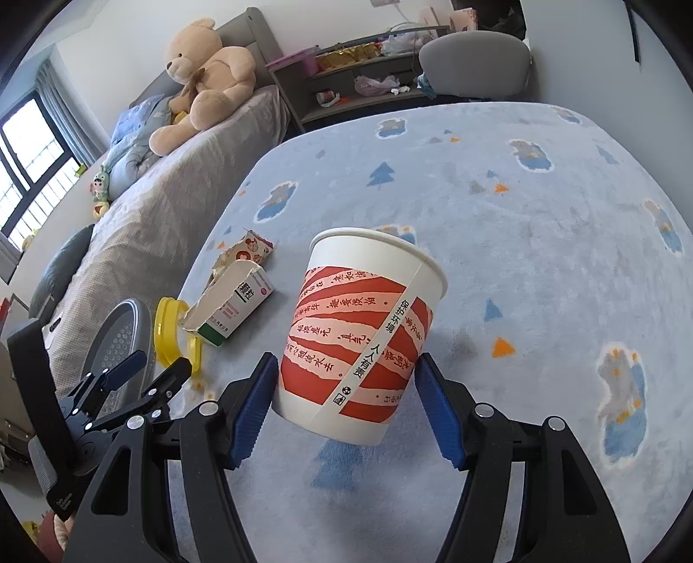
### Depth-wise, how much farther is point <224, 308> than the red-and-white paper cup at <360, 338>?
a) 0.109 m b) 0.014 m c) 0.027 m d) 0.054 m
a

### Quick one: depth of the wrapper at <247, 251>?
a) 1.286 m b) 0.256 m c) 0.750 m d) 0.438 m
b

### Need depth of the box at <234, 308> from the camera.
a) 0.395 m b) 0.114 m c) 0.212 m d) 0.734 m
c

### Is point <491, 131> at a shallower depth than point <549, 406>?
a) Yes b) No
b

